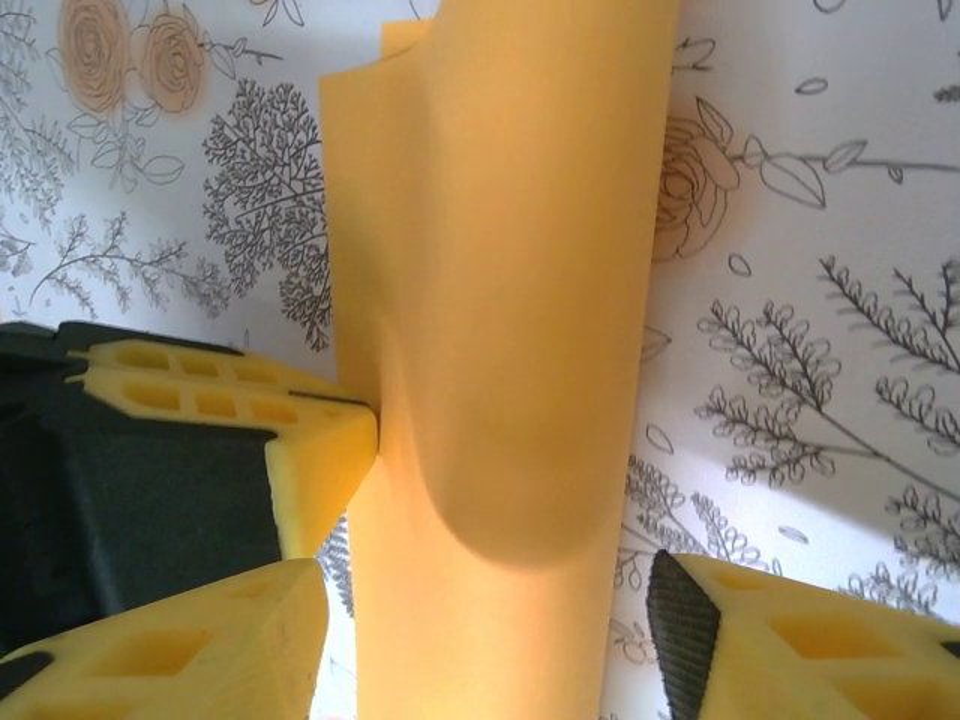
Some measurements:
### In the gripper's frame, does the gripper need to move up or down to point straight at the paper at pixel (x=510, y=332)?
Up.

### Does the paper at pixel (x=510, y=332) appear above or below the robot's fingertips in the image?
Above.

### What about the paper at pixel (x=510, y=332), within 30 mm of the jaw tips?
No.

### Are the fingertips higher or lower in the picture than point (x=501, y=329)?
Lower.

